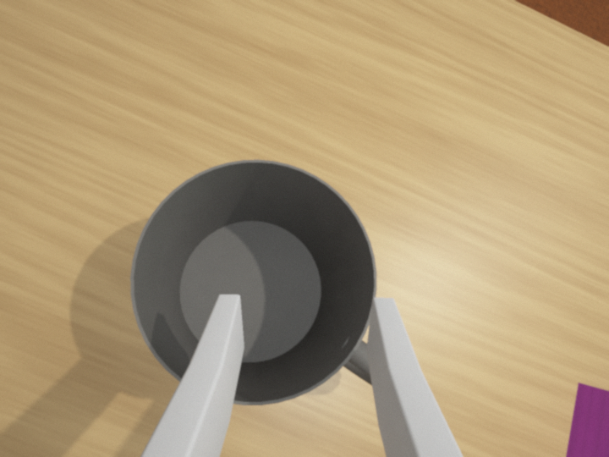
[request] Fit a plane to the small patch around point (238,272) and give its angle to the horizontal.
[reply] 0 degrees
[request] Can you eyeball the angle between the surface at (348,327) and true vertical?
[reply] 5 degrees
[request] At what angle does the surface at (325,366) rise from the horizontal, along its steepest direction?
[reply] 85 degrees
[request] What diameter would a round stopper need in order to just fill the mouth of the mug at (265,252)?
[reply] 8.7 cm
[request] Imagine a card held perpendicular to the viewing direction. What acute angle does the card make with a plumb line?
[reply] 74 degrees
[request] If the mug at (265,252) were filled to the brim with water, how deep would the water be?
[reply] 6.8 cm
